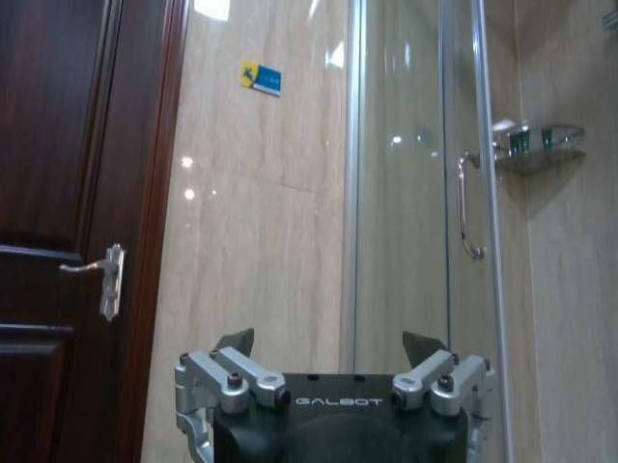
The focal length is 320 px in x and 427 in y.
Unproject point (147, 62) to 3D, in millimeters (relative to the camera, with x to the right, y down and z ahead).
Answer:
(-488, -369, 911)

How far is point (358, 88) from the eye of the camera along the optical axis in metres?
1.03

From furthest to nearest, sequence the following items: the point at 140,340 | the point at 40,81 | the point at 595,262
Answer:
the point at 595,262
the point at 40,81
the point at 140,340

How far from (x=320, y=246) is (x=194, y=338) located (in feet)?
1.27

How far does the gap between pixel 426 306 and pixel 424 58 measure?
0.47 meters

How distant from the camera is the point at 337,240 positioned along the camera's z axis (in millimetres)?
954

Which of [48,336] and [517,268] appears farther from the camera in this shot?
[517,268]

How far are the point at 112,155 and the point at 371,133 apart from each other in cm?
75.8

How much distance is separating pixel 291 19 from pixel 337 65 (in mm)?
182

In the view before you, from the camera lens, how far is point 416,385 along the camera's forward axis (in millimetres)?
125

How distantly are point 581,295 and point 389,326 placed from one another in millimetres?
775

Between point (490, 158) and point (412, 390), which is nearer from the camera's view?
point (412, 390)

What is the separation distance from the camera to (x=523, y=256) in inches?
49.43

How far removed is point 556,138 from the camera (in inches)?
46.92

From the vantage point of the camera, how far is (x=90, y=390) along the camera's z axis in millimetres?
760

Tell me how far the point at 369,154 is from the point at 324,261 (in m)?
0.30

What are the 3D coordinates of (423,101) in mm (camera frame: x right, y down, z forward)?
(267, -239, 772)

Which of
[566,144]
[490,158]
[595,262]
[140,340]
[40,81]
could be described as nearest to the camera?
[490,158]

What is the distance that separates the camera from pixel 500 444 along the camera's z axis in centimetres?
50.5

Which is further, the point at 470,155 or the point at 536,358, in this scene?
the point at 536,358

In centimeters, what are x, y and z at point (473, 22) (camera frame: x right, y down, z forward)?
(32.7, -32.2, 64.7)

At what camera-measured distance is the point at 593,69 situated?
3.780 feet

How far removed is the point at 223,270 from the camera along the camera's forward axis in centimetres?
82.1
